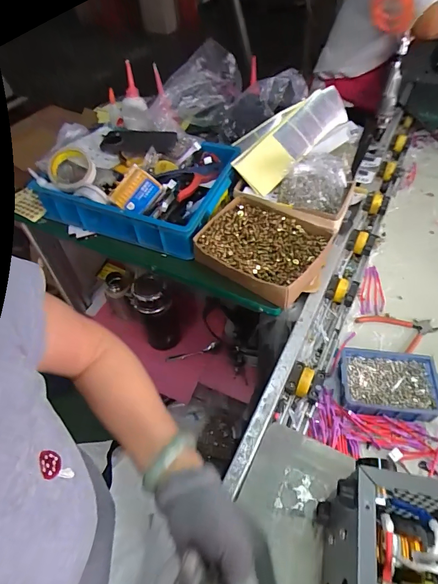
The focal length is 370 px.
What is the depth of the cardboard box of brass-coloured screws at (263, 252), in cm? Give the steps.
Endpoints: (205, 224), (319, 281)
True span ≈ 23.8 cm
Span in the image = √((319 − 205)² + (281 − 224)²) = 127 px
Depth = focal length × true span / span in the image = 370 × 23.8 / 127 = 69.3 cm
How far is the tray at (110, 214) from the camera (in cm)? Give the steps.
Endpoints: (37, 196), (239, 151)
True span ≈ 44.5 cm
Span in the image = √((239 − 37)² + (196 − 151)²) = 207 px
Depth = focal length × true span / span in the image = 370 × 44.5 / 207 = 79.5 cm
